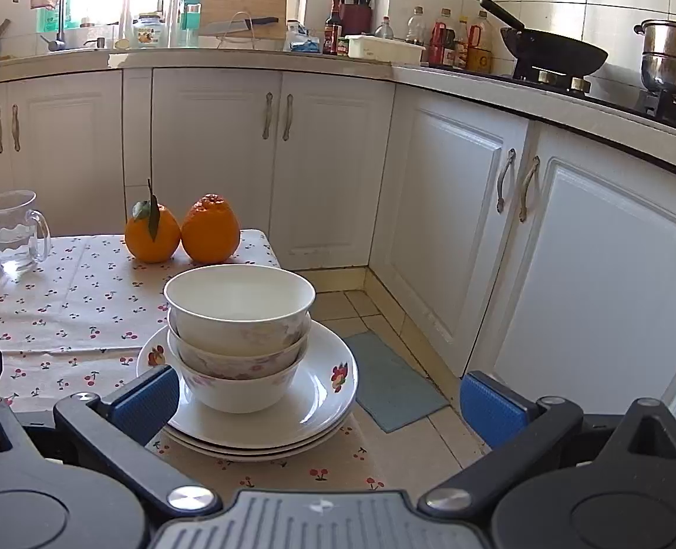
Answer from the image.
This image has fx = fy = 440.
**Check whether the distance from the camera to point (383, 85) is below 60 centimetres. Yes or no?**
no

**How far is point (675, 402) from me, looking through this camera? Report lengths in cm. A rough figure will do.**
I'd estimate 53 centimetres.

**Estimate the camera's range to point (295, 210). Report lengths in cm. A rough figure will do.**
Somewhere near 142 centimetres.

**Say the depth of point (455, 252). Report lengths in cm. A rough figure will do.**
Point (455, 252) sits about 111 centimetres away.

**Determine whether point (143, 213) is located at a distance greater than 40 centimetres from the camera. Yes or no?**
yes

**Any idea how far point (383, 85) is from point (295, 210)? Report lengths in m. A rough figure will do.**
I get 0.50 metres.

